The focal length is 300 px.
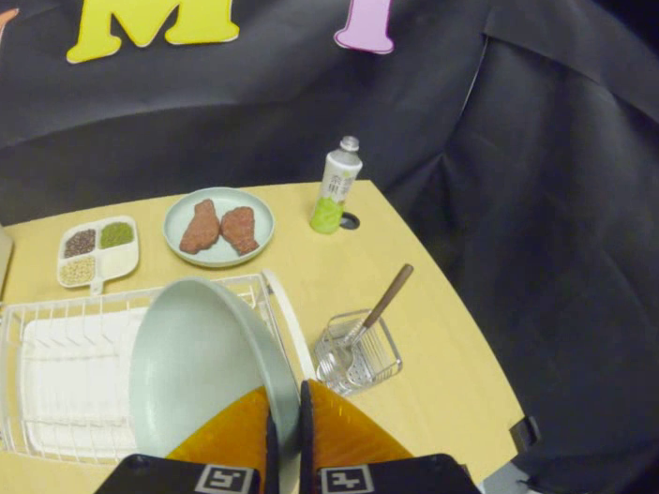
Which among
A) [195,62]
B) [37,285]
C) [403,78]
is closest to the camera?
[37,285]

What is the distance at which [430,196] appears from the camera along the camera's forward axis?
1065 millimetres

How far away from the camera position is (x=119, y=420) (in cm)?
24.9

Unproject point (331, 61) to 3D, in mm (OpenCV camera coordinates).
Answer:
(21, -497, 573)

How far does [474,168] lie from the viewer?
0.857 m

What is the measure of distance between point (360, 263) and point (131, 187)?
1.877ft

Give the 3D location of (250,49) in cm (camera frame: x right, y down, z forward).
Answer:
(-14.3, -48.0, 48.0)

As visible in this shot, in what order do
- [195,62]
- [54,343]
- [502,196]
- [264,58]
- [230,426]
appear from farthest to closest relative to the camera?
[502,196] → [264,58] → [195,62] → [54,343] → [230,426]

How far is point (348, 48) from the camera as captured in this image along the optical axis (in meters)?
0.555

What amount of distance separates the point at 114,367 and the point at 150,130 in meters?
0.545

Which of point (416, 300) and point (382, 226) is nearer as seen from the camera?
point (416, 300)

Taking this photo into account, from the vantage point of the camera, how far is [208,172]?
0.685 metres

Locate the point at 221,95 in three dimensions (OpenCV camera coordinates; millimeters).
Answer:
(-218, -383, 543)

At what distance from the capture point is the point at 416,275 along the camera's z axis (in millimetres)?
566

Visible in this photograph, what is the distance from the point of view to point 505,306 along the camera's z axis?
2.670 feet

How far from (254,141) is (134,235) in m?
0.377

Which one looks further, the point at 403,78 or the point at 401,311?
the point at 403,78

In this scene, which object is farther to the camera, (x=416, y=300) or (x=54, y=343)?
(x=416, y=300)

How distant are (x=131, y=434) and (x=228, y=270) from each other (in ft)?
1.115

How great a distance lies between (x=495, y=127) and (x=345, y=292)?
734mm

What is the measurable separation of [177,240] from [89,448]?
438 mm

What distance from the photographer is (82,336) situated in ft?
1.042

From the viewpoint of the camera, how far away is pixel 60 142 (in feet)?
1.354
